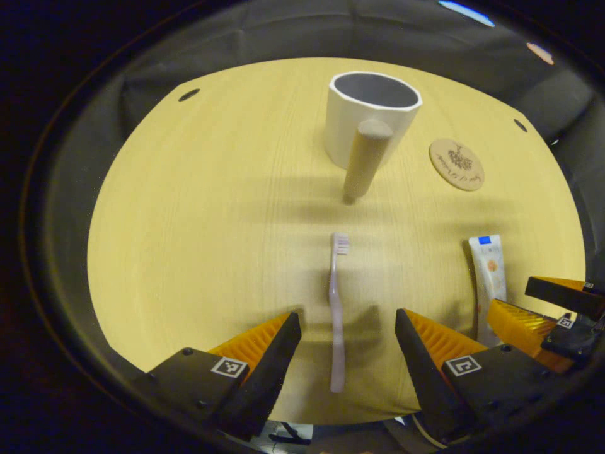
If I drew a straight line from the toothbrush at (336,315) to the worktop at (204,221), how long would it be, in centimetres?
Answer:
16.7 centimetres
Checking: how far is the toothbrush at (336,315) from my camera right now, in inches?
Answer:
6.0 inches
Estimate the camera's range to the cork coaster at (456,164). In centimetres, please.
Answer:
19.4 centimetres
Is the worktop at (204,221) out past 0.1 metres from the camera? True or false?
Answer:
true
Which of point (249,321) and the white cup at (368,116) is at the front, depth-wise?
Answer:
the white cup at (368,116)
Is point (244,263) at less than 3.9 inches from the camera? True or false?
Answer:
false
